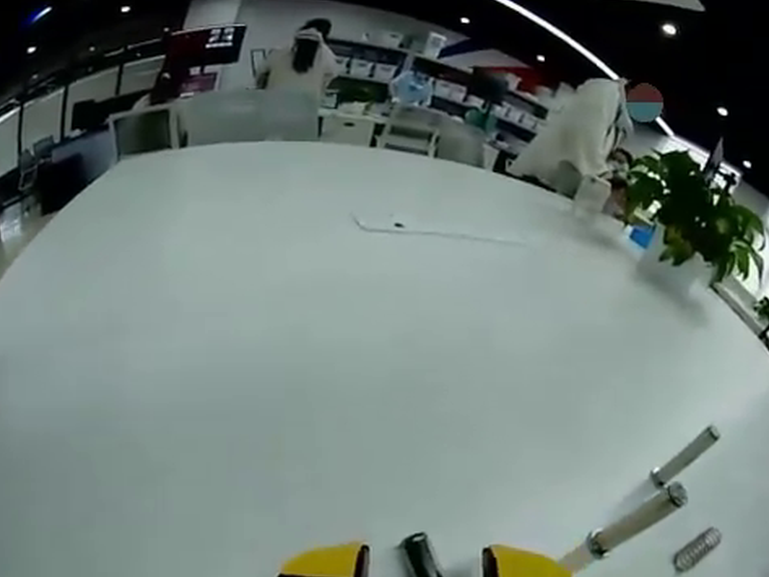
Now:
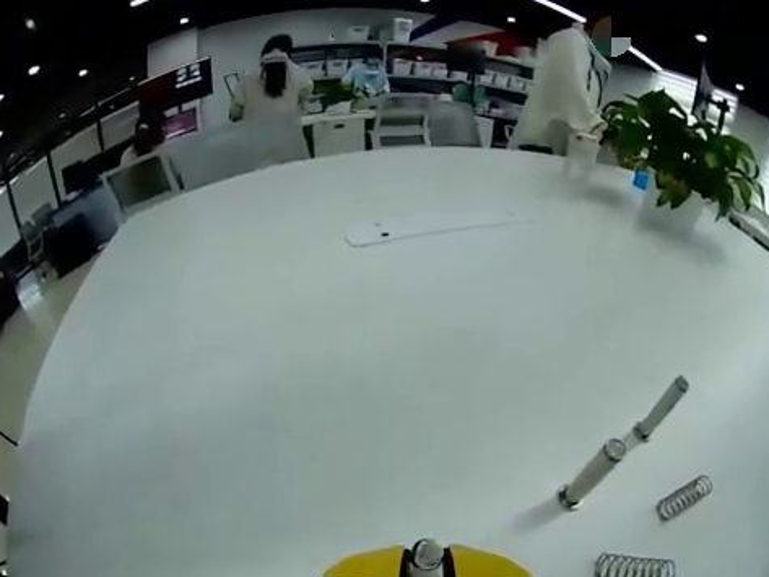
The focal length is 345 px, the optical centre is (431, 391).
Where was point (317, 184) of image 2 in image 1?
[326, 165]
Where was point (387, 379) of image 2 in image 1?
[398, 380]
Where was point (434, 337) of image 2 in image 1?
[452, 342]
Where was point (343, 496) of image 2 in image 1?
[337, 523]
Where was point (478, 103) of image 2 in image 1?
[488, 131]
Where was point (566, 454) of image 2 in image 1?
[593, 495]
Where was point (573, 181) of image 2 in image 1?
[578, 221]
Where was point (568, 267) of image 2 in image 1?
[580, 300]
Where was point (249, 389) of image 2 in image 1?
[221, 359]
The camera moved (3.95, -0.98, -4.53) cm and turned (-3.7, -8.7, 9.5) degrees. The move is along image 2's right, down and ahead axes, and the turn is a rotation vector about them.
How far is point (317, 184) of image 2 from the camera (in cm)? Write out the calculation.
Match in image 1: (326, 165)
Lens distortion: too large to triangulate
Depth by eye ~ 54.7 cm
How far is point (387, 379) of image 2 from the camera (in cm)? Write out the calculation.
Match in image 1: (398, 380)
Lens distortion: small
Without the rotation = (398, 380) rotated by (3.7, 8.7, -9.5) degrees = (447, 359)
Shift in x = 447 - 387 = 60 px
Pixels from centre = 447 - 431 = 16 px
Depth = (focal length * move right - pixels from centre * move ahead) / shift = (345 * 3.95 - 16 * (-4.53)) / 60 = (1362.75 - (-72.48)) / 60 = 1435.23 / 60 = 23.9 cm
